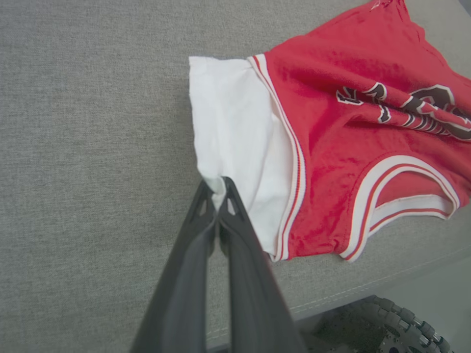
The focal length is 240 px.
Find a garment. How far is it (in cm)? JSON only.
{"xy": [357, 138], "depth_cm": 22.2}
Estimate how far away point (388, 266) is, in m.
0.222
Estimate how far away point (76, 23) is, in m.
0.182
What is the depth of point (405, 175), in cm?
22.9
